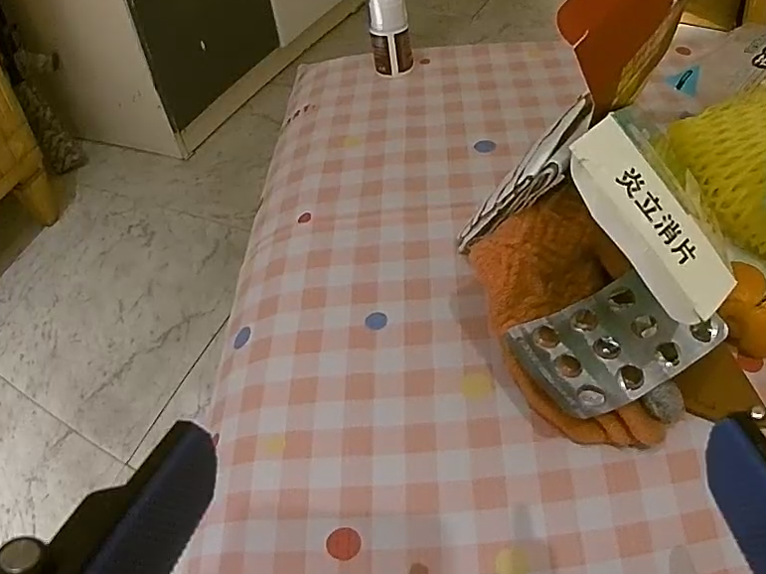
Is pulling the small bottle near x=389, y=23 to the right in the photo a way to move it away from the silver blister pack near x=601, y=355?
no
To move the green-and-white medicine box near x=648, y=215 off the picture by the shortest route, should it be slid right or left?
right
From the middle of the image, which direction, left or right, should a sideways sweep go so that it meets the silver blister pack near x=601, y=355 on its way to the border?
right
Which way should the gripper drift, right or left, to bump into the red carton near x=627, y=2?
right
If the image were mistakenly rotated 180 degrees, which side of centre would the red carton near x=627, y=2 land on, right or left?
left
